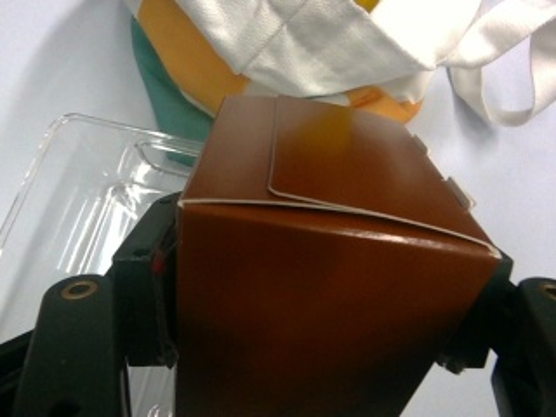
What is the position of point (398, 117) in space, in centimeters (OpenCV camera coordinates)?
(8.1, -6.1, 25.7)

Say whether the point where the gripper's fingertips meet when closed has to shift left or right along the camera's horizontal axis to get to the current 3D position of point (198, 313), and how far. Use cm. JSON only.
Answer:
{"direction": "left", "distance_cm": 2.0}

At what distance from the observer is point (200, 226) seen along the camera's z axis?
0.212 feet

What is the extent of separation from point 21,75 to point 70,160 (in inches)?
3.20

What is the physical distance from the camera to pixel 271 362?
0.08 m

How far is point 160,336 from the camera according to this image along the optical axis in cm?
7.8

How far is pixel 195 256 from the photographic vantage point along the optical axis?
0.07 meters

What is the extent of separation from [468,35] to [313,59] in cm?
9.6

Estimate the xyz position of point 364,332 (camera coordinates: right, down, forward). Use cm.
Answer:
(1.7, 2.5, 7.7)

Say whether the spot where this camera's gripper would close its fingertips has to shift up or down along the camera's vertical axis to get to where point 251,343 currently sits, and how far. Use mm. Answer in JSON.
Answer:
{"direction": "down", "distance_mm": 20}

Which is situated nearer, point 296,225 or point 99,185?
point 296,225

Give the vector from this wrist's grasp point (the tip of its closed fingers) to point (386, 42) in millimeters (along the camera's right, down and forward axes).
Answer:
(42, -77, 46)

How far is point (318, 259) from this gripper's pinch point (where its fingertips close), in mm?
46

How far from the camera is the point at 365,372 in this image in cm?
8.3

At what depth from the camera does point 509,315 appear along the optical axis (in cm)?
7.3

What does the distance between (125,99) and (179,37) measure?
7.8cm

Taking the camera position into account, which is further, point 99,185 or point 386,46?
point 99,185

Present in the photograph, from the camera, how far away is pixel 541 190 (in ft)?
0.89

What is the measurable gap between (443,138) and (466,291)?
23.2 cm

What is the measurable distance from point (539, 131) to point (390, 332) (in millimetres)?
284

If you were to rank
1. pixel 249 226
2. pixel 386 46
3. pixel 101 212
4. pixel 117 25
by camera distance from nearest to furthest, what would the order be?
pixel 249 226 → pixel 386 46 → pixel 101 212 → pixel 117 25

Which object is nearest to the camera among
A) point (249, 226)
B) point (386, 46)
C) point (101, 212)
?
point (249, 226)

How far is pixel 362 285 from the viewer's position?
7.1 cm

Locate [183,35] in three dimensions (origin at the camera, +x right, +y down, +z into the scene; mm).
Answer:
(-53, -97, 208)

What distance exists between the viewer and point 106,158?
249 millimetres

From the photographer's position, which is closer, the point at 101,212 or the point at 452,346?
the point at 452,346

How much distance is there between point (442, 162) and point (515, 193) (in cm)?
5.4
